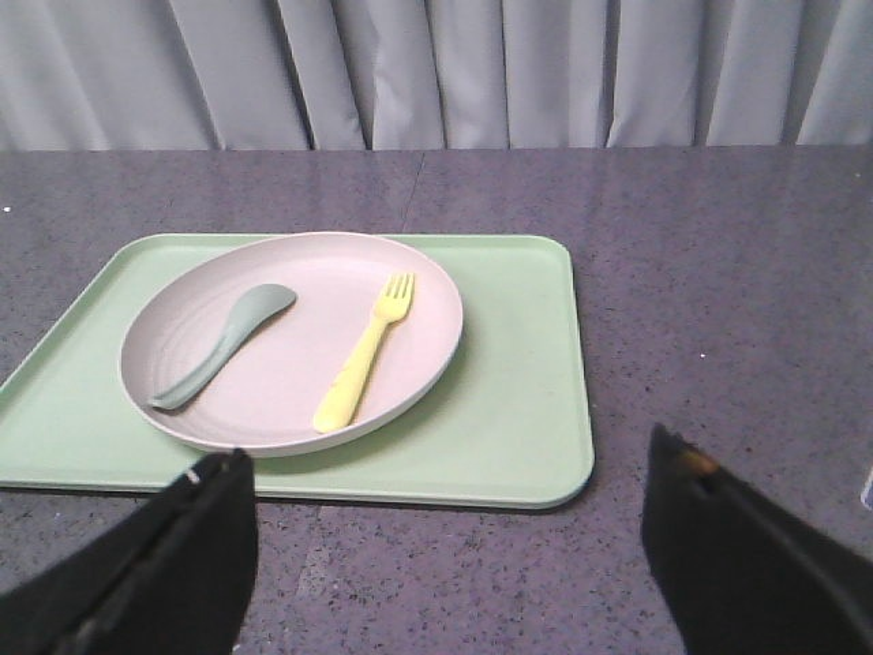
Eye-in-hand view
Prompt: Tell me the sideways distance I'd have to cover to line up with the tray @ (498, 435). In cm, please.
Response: 3.4 right

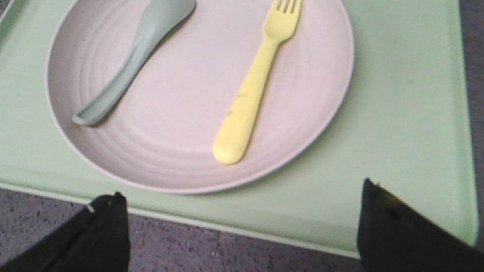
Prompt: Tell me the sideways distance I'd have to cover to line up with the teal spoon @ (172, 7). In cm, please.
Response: 5.5 left

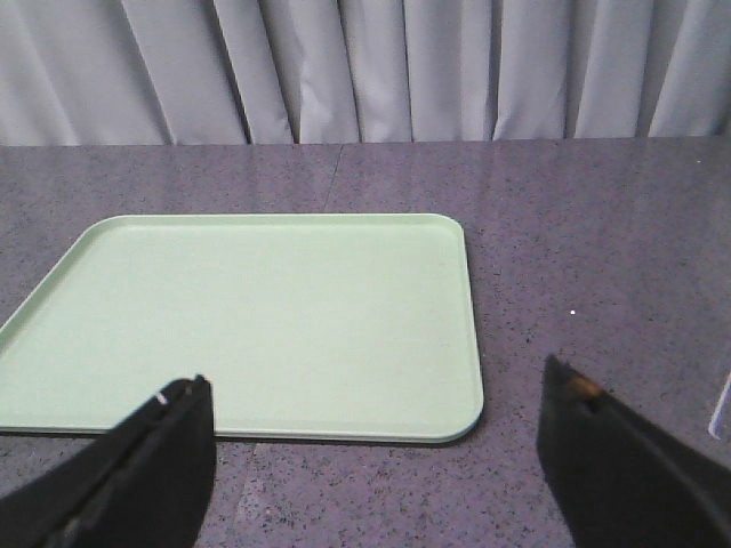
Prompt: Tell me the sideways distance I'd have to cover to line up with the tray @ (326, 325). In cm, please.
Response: 3.3 left

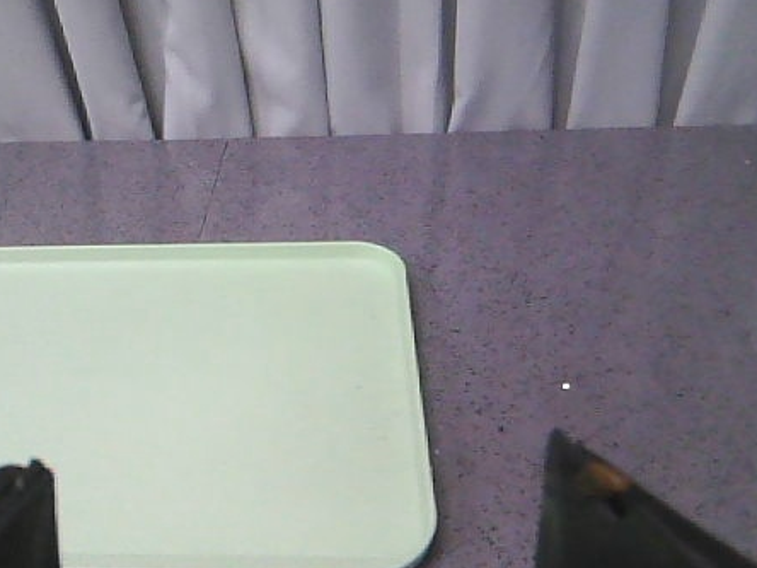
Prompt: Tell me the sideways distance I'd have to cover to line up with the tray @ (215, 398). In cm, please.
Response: 3.8 left

